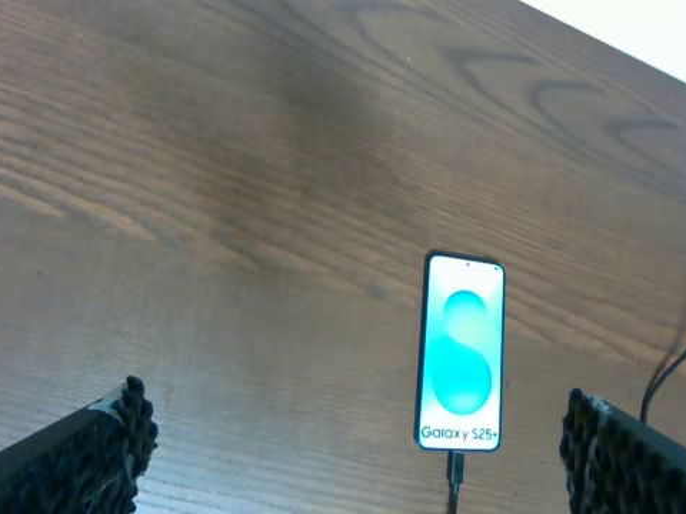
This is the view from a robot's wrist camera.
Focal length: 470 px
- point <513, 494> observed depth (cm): 38.1
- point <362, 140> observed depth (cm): 39.9
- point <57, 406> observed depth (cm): 30.1
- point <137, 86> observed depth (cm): 35.3
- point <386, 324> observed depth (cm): 37.6
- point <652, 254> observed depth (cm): 47.6
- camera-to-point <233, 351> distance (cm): 33.8
